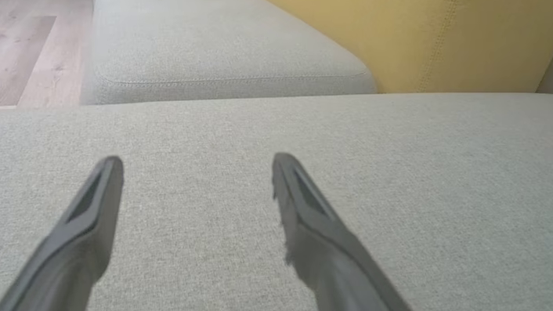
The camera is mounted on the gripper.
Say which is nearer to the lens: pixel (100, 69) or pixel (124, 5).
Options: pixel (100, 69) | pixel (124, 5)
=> pixel (100, 69)
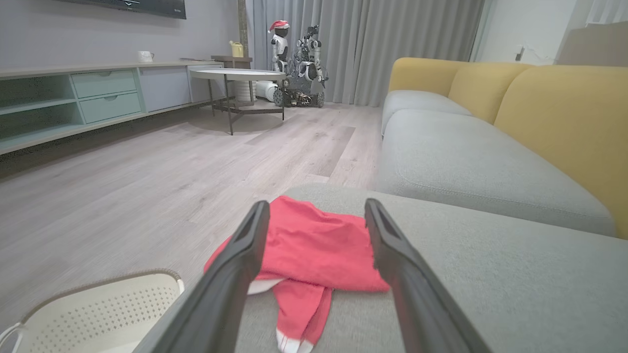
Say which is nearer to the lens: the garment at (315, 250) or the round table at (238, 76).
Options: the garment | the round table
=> the garment
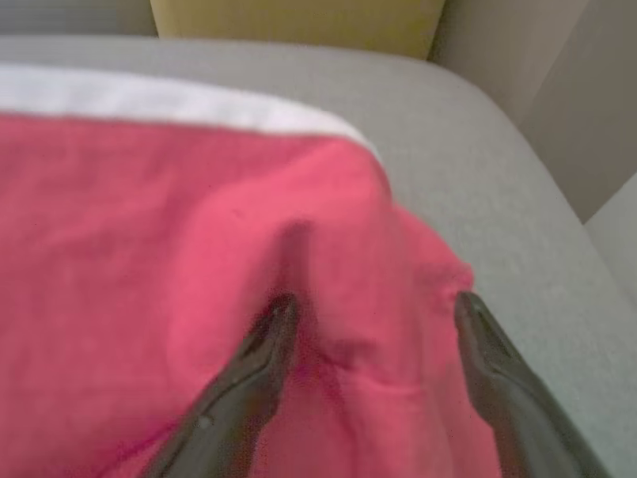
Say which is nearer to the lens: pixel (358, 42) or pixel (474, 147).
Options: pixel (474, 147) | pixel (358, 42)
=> pixel (474, 147)
